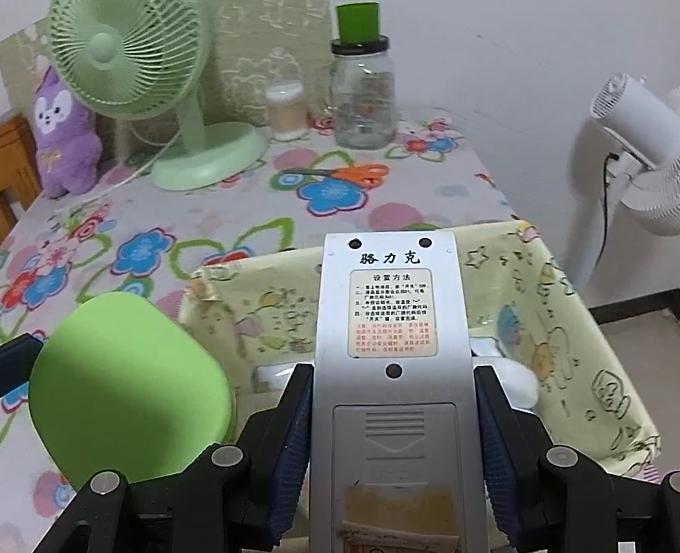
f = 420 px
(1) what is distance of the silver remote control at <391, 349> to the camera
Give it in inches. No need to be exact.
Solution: Around 4 in.
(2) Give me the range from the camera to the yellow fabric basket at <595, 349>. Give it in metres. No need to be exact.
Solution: I'd say 0.16 m.
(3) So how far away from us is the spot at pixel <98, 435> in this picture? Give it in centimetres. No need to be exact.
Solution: That's 12 cm.
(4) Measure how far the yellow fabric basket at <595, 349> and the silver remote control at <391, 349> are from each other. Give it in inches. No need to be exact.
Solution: Around 4 in.
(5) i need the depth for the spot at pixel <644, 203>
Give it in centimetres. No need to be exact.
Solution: Approximately 53 cm.
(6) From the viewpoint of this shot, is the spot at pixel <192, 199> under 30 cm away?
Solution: No.
